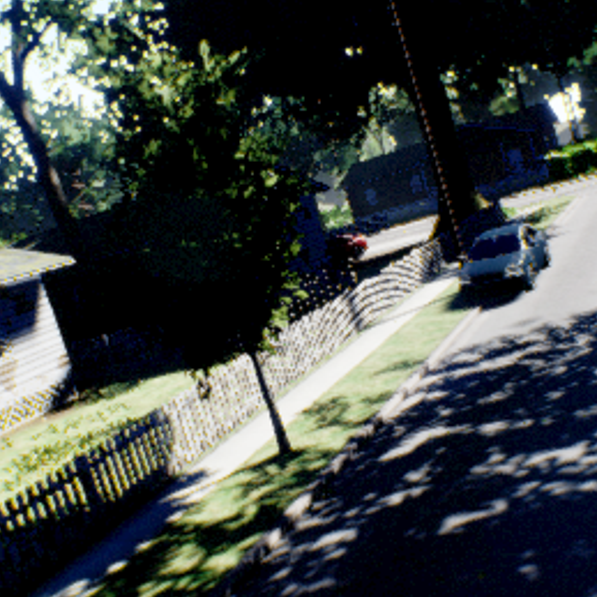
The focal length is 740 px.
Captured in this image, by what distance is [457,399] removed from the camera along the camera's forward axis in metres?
13.1

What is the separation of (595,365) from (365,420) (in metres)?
4.04

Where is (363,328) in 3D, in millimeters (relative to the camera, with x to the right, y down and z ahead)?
(1893, 864, 21694)

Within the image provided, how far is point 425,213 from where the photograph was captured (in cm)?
6857

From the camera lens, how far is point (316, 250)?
1480 inches

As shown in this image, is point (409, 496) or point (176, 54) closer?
point (409, 496)

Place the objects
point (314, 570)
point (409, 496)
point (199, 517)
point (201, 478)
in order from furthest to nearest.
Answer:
point (201, 478) → point (199, 517) → point (409, 496) → point (314, 570)

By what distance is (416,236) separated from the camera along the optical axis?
46.6 m

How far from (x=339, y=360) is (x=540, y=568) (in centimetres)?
1122

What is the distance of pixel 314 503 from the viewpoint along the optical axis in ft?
34.5

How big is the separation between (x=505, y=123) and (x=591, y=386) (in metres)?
62.6

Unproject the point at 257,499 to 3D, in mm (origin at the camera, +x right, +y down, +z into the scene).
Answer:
(-615, 2959, 10993)

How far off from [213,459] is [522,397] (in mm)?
5549

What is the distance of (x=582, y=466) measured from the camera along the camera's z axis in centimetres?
912

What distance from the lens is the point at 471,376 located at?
46.5ft

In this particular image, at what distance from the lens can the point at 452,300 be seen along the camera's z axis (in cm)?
2164

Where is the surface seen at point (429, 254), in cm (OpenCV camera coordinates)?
(500, -169, 2811)

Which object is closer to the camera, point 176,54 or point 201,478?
point 176,54

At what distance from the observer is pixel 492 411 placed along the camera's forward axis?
12.0m

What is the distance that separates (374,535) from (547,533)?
82.0 inches

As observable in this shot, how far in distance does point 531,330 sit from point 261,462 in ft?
23.1

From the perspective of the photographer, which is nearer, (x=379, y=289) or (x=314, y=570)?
(x=314, y=570)

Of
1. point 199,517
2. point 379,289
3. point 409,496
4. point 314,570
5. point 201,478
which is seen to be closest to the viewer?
point 314,570
